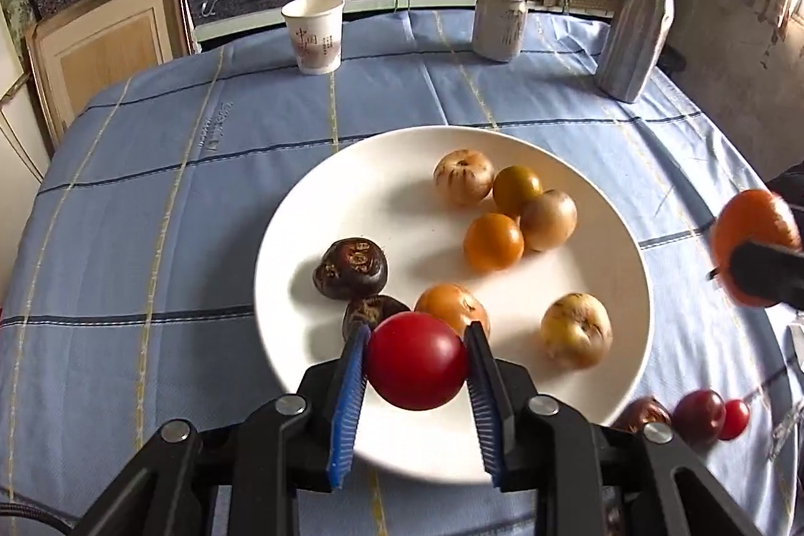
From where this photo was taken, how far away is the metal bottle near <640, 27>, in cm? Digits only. 34.3
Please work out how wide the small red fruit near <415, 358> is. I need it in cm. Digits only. 3.0
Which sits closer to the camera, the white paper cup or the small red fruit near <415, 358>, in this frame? small red fruit
